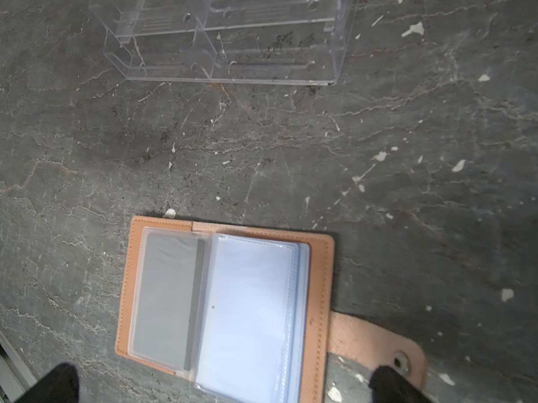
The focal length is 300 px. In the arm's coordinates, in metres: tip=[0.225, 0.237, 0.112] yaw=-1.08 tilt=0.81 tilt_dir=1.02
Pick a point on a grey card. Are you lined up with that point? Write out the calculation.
Grey card: pixel (174, 255)
Going straight down, the gripper lands at: (298, 329)
Gap right in the image ≈ -0.091 m
Gap up in the image ≈ 0.044 m
Image right, in the arm's axes = (cos(yaw), sin(yaw)) = (cos(-1.08), sin(-1.08)) = (0.471, -0.882)
Image up, in the arm's axes = (-sin(yaw), cos(yaw)) = (0.882, 0.471)
Move = gap right × image right + gap up × image up = -0.091 × (0.471, -0.882) + 0.044 × (0.882, 0.471) = (-0.004, 0.101) m
Goal = tip + move = (0.225, 0.237) + (-0.004, 0.101) = (0.221, 0.338) m
Distance to move = √((-0.004)² + 0.101²) = 0.101 m
Lined up (within 0.02 m)? 0.101 ≥ 0.02, so no
